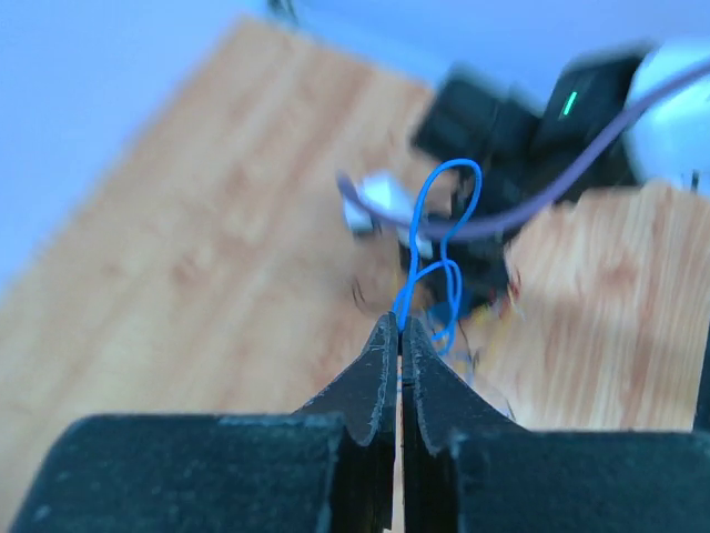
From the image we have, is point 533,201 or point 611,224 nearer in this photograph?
point 533,201

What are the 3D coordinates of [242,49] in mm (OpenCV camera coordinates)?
(-149, -291, 662)

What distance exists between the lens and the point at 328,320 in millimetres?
507

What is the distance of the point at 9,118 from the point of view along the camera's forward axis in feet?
1.491

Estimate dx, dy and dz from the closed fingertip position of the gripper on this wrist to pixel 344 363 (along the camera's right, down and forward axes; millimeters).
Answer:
(-24, 80, 340)

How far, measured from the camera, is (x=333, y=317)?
0.509 meters

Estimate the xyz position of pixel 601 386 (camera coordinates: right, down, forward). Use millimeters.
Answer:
(258, 126, 475)

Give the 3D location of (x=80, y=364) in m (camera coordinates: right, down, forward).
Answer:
(-0.264, 0.096, 0.491)

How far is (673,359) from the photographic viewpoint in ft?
1.592

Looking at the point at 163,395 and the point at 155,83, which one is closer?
the point at 163,395

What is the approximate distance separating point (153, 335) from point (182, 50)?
35.6 centimetres

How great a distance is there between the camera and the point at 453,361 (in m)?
0.488

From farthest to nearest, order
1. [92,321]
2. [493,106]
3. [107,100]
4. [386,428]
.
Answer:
[107,100]
[92,321]
[493,106]
[386,428]

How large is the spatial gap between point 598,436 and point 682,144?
0.913ft

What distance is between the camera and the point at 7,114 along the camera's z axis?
1.482 ft

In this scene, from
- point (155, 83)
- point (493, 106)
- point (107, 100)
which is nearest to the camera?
point (493, 106)

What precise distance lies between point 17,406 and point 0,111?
0.873 feet

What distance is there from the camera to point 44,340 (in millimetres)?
501

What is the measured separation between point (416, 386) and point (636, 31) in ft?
2.044

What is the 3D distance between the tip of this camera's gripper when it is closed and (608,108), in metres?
0.207

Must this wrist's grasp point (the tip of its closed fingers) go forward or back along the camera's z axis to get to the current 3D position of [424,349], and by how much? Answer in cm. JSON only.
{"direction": "back", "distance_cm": 3.7}

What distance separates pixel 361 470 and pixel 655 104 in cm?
27.4

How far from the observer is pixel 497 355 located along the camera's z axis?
48.9 cm

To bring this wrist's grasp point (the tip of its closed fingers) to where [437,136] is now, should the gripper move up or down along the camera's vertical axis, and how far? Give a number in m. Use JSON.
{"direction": "up", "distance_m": 0.112}

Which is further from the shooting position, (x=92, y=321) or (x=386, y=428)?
(x=92, y=321)

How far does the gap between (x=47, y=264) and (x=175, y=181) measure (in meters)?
0.156

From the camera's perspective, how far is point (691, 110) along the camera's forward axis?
0.751ft
